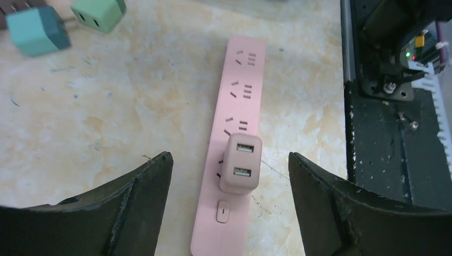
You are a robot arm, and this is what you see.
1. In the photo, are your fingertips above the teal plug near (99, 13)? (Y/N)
N.
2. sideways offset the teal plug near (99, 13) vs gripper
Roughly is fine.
Best guess: 146 mm to the left.
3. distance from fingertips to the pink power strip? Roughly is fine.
82 mm.
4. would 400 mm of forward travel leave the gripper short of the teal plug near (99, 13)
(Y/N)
N
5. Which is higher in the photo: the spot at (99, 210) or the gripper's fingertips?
The gripper's fingertips are higher in the photo.
